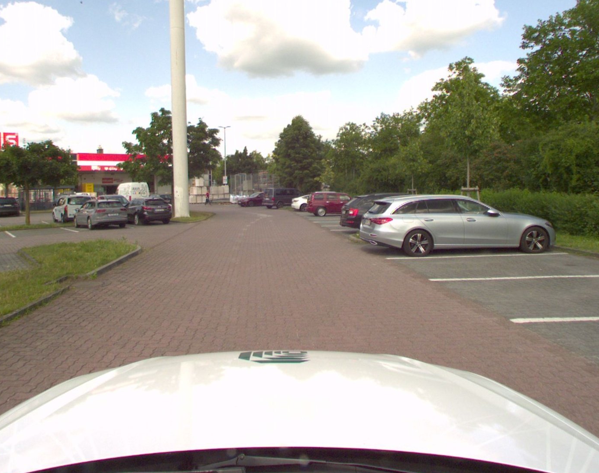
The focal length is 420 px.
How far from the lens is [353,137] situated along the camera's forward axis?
67123 mm

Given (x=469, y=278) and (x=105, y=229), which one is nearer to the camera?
(x=469, y=278)

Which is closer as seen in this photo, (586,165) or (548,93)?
(586,165)

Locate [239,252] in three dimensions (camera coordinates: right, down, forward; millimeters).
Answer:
(-1604, 406, 10850)

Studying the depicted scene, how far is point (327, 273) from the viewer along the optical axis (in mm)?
8227

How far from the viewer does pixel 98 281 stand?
7.39m

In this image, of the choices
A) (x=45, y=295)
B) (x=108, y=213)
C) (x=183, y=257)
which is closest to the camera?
(x=45, y=295)

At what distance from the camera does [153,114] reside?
90.9 ft

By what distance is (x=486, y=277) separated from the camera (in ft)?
25.8

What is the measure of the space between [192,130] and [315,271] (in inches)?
814

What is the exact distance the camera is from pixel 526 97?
26819mm

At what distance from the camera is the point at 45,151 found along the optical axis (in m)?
21.4

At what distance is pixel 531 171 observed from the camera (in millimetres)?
19803

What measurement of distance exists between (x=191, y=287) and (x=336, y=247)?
5.71 metres

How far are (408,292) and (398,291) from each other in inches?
5.8

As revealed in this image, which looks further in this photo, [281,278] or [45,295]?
[281,278]

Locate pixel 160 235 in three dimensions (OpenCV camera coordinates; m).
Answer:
(-5.39, -0.05, 15.81)

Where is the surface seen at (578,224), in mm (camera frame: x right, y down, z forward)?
(7805, -388, 12570)

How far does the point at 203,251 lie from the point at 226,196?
158 ft

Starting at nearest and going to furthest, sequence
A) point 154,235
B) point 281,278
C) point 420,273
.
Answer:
point 281,278 → point 420,273 → point 154,235

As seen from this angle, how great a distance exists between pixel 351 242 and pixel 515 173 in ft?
41.5

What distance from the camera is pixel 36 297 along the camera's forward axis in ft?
18.9

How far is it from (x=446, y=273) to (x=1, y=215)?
38.8 m
